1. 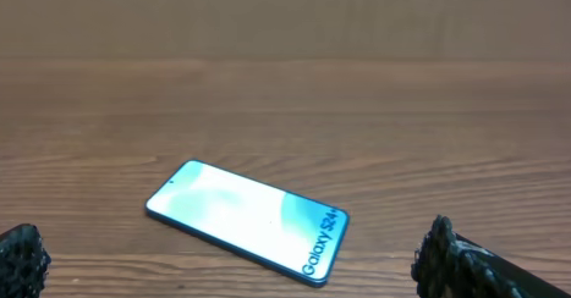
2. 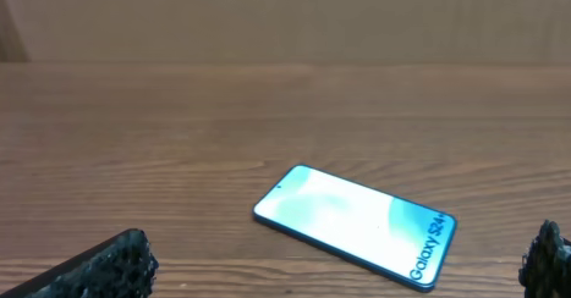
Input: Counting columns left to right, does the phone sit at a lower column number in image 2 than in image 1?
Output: no
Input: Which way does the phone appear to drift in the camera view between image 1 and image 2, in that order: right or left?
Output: right
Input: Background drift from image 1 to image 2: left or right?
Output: right
